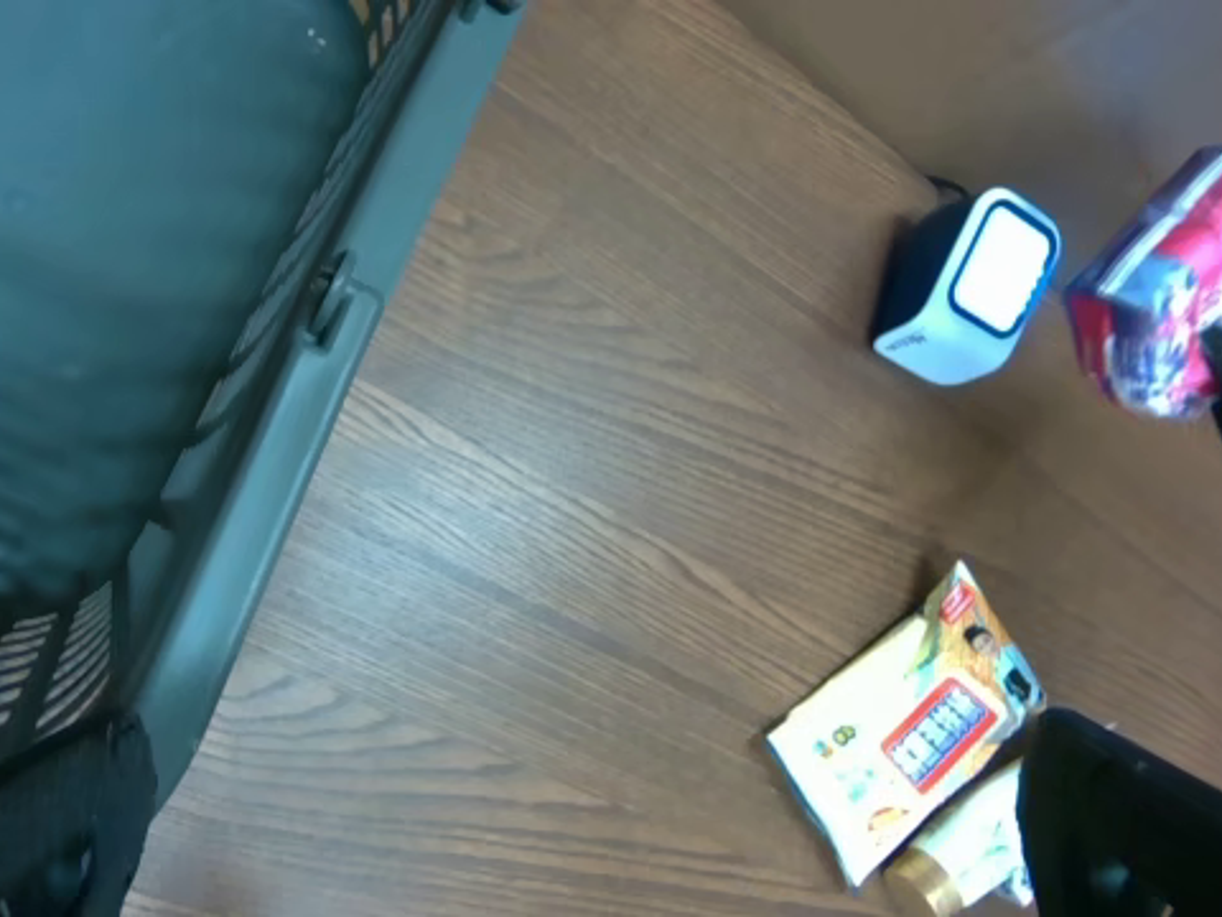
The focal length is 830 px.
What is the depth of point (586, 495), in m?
0.524
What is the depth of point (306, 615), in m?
0.448
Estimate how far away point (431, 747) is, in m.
0.470
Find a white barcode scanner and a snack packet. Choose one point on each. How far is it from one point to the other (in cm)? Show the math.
White barcode scanner: pixel (978, 255), depth ~ 57.5 cm
Snack packet: pixel (892, 734), depth ~ 56.6 cm
Difference across the image ~ 33.7 cm
Depth difference = 57.5 - 56.6 = 0.9 cm
Total distance = sqrt(difference across the image**2 + depth difference**2) = sqrt(33.7**2 + 0.9**2) = 33.7 cm
